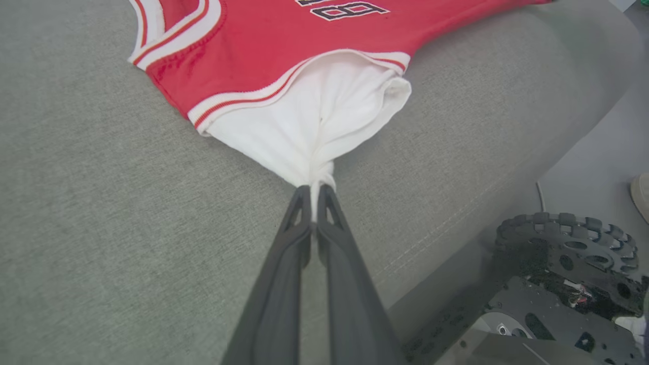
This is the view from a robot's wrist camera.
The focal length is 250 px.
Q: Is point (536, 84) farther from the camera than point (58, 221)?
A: Yes
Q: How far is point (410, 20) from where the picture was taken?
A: Around 0.234 meters
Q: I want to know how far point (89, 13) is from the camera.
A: Around 0.211 meters
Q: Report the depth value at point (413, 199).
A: Around 0.188 meters
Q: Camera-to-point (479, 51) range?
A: Around 0.248 meters
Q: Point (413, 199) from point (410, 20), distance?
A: Around 0.173 meters
